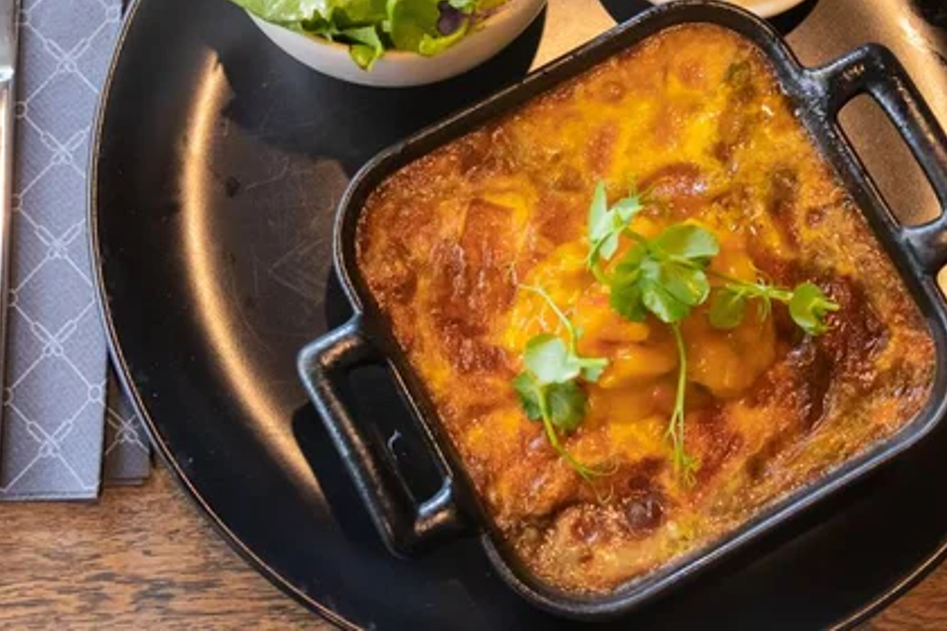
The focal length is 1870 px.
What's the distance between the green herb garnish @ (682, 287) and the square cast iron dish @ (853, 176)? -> around 6.8 centimetres
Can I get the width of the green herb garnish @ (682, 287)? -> around 7.0 centimetres
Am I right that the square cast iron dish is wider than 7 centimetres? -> yes
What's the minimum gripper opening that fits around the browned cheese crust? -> around 14.4 centimetres
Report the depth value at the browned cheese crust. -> around 53.1 centimetres
